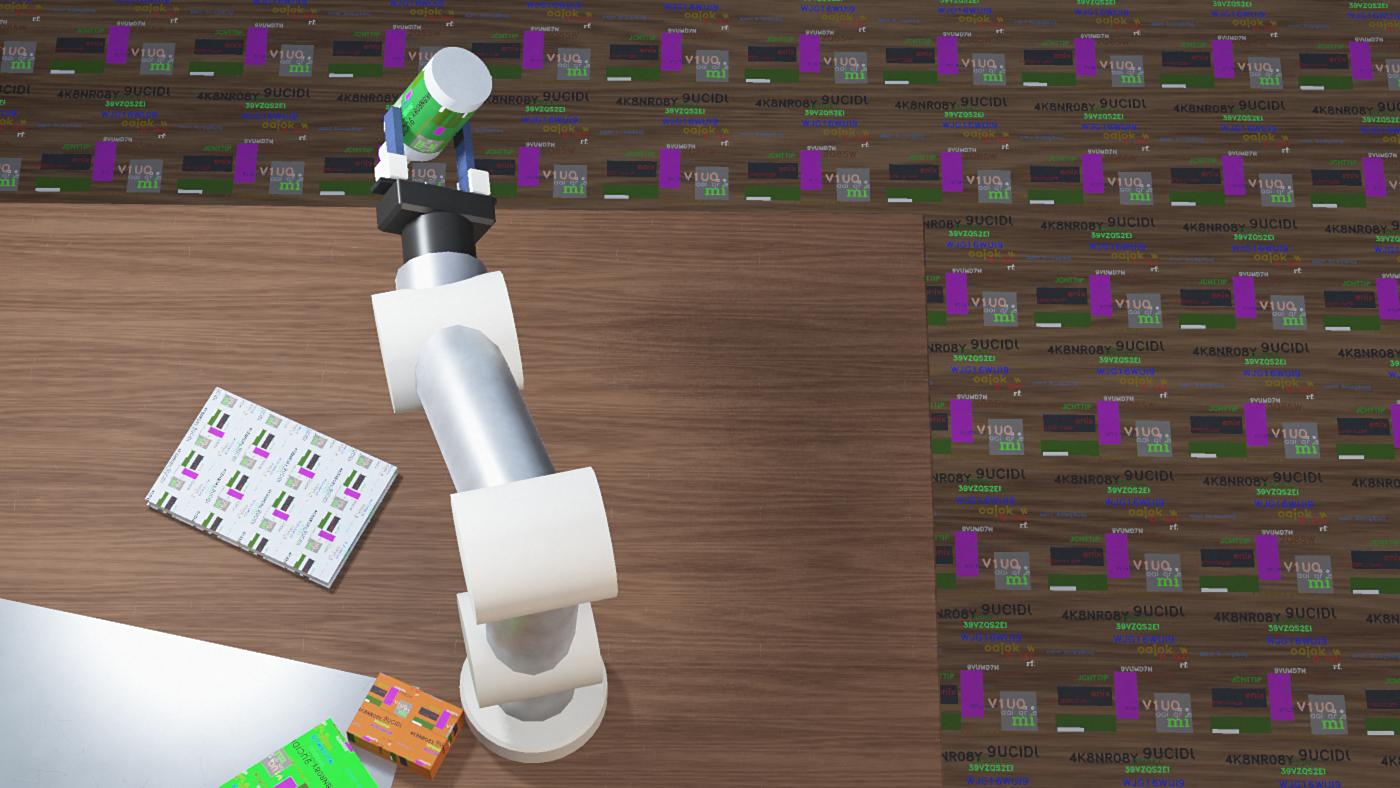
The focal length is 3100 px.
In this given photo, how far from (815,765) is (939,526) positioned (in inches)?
47.26

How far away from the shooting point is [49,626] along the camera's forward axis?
10.026 ft

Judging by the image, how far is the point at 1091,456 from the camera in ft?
13.84

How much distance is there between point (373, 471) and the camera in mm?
3127

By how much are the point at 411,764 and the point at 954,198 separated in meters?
1.70

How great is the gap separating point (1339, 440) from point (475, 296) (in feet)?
6.02

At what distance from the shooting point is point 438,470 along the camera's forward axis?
10.316ft

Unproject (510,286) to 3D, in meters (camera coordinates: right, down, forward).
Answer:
(-0.199, -0.113, 3.249)

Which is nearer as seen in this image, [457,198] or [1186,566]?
[457,198]

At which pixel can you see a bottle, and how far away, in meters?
(441, 102), 2.836 meters

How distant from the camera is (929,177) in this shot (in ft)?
14.53

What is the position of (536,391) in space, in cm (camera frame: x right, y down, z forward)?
(-16.8, -0.3, 318.9)

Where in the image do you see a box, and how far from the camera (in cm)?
[405, 726], 298.1 cm

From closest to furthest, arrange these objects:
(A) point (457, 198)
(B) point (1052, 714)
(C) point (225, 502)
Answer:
1. (A) point (457, 198)
2. (C) point (225, 502)
3. (B) point (1052, 714)

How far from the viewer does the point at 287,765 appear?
9.772 feet

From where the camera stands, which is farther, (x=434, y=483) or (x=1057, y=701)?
(x=1057, y=701)

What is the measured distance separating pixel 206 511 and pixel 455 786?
38.6 cm

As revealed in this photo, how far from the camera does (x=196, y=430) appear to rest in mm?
3147

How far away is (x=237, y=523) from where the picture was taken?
121.94 inches
